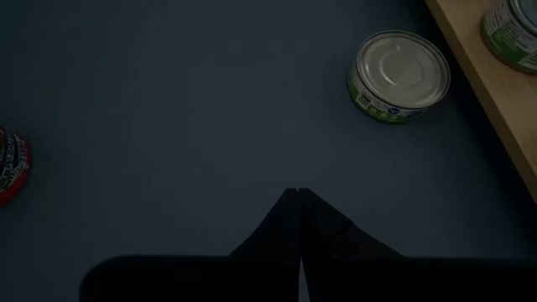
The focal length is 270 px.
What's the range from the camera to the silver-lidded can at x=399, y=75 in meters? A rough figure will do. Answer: It's roughly 0.24 metres from the lens.
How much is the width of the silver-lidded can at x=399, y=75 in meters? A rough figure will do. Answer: Somewhere near 0.08 metres.
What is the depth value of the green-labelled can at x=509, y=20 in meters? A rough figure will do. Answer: Looks like 0.22 metres.
